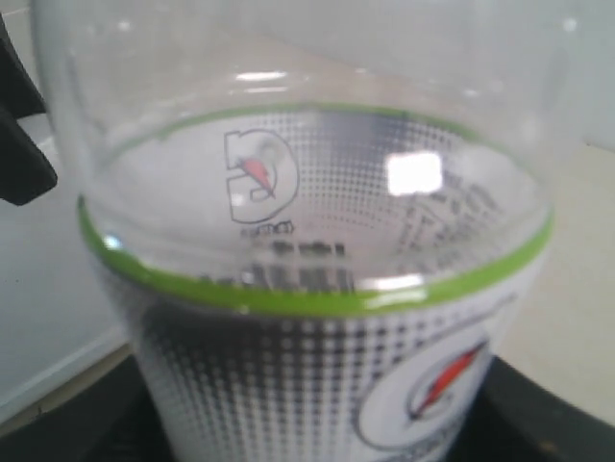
Which is farther away in this picture, the spot at (586, 176) or the spot at (603, 331)?
Answer:
the spot at (586, 176)
what depth is the spot at (573, 312) at
In centimeters, please.
Answer:
25.3 cm
How far does the spot at (512, 432) lie from the point of view of this shot, in centimeters?
Answer:
6.6 cm
I'd like the distance from the camera to the spot at (587, 294). In centimeters, please.
Answer:
26.2 cm
